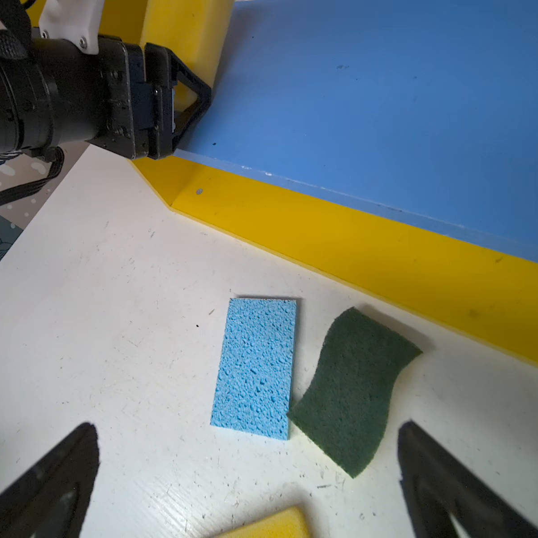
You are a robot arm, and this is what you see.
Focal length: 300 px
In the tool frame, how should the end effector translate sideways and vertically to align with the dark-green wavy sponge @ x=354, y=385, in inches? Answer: Right 3.5 inches, then down 4.2 inches
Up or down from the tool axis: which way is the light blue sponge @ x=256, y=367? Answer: Down
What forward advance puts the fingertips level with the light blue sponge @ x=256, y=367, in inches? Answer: 6.3 inches
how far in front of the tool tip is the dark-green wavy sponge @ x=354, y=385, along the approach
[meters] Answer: 0.122 meters
